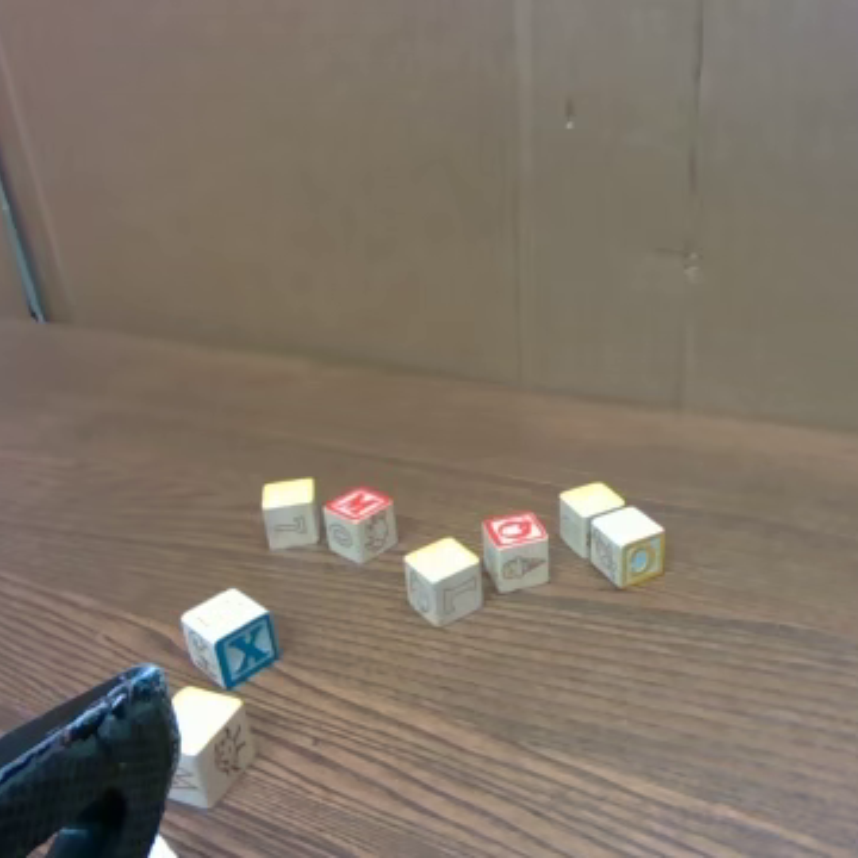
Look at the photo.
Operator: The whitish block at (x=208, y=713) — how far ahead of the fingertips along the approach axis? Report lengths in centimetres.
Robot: Roughly 16.1 cm.
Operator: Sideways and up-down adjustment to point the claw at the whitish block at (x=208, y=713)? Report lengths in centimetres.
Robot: Adjust 13.6 cm left and 16.3 cm down.
